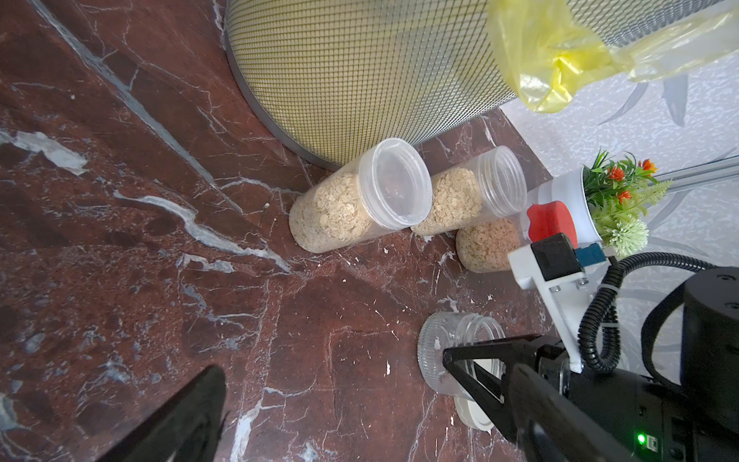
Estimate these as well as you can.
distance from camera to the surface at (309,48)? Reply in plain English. The estimated depth of the surface at (309,48) from the camera is 19.0 centimetres.
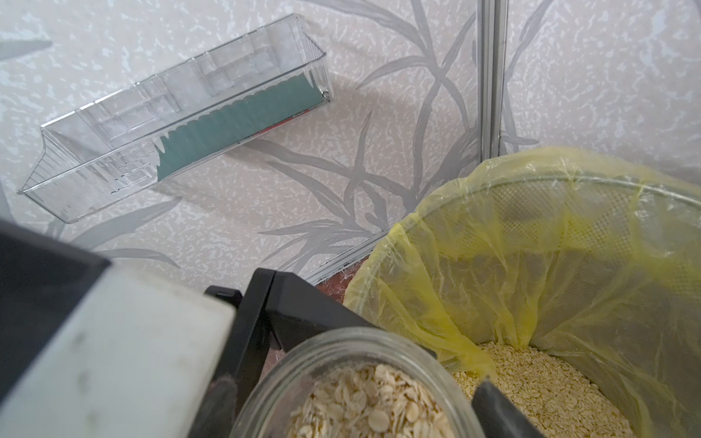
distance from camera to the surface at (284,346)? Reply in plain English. The estimated depth of the surface at (284,346) from the camera is 13.3 centimetres.
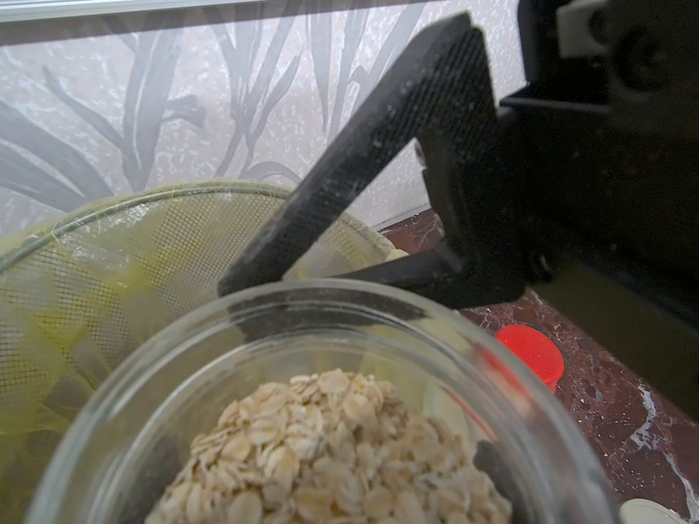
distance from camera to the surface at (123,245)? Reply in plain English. The estimated depth of the surface at (123,245) from the camera is 24.8 centimetres.
